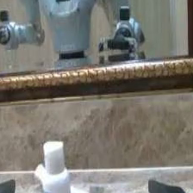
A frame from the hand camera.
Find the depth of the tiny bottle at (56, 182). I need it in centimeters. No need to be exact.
Around 37 cm.

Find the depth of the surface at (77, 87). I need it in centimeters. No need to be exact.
Around 62 cm.

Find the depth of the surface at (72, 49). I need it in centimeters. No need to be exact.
Around 144 cm.

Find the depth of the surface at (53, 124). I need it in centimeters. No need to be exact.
Around 64 cm.

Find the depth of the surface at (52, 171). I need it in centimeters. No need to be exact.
Around 37 cm.

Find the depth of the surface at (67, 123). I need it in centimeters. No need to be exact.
Around 63 cm.

